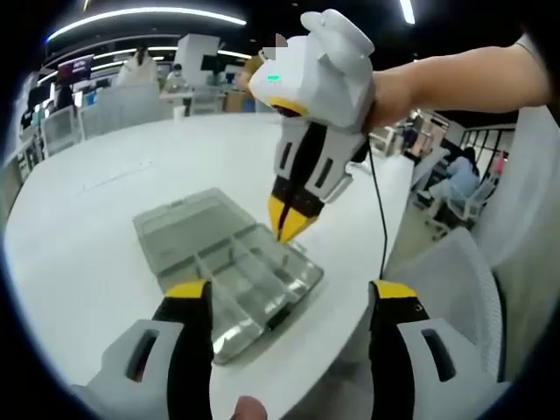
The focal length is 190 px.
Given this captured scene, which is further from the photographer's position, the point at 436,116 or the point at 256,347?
the point at 436,116

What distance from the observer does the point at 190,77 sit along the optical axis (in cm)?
270.2

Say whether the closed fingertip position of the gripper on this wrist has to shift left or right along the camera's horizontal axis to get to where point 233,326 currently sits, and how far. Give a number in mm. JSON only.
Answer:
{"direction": "left", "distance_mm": 60}

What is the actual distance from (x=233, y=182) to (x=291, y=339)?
34.9cm

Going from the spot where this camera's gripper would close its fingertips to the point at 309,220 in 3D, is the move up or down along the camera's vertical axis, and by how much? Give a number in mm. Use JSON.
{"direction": "up", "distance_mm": 35}

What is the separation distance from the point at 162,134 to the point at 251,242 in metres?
0.690

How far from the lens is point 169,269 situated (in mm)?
166

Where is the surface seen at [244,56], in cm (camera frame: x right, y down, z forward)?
(-105.8, -356.5, 335.5)

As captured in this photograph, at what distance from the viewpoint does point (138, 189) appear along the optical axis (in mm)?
315

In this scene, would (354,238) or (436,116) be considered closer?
(354,238)

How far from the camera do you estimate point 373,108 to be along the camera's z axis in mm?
129

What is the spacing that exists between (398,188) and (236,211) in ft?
2.150

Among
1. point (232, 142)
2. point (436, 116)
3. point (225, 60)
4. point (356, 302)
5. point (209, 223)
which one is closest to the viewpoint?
point (356, 302)

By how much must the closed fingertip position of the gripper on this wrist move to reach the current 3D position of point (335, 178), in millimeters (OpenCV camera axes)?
(41, -71, 22)

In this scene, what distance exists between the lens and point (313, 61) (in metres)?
0.080

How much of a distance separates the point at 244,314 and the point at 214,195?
0.222 meters

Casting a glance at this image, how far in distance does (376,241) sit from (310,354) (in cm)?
27.2

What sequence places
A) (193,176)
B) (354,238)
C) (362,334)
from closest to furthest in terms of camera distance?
(362,334) → (354,238) → (193,176)

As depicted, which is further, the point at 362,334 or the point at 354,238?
the point at 354,238

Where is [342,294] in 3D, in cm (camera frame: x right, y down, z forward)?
(7.9, 13.1, 24.0)

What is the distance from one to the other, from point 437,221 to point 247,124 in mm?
2862

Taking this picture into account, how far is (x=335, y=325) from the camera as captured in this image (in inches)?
7.74

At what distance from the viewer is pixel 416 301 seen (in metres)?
0.075

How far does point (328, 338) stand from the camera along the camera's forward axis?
18.1cm

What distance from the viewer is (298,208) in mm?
169

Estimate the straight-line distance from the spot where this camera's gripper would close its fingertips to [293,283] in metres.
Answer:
0.092

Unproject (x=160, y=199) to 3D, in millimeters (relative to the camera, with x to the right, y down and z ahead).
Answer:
(-257, -8, 310)
